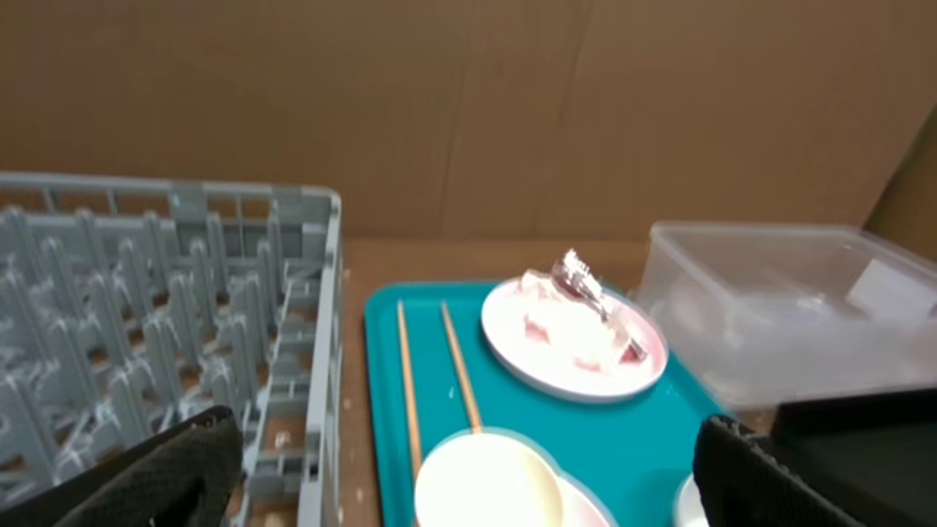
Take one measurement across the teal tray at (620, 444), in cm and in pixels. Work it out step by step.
Physical size: about 30.7 cm
Opposite edges: (372, 404), (716, 404)
Size in pixels = 716 - 372 = 344 px
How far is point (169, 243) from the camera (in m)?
0.48
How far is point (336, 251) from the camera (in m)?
0.40
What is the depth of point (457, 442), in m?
0.26
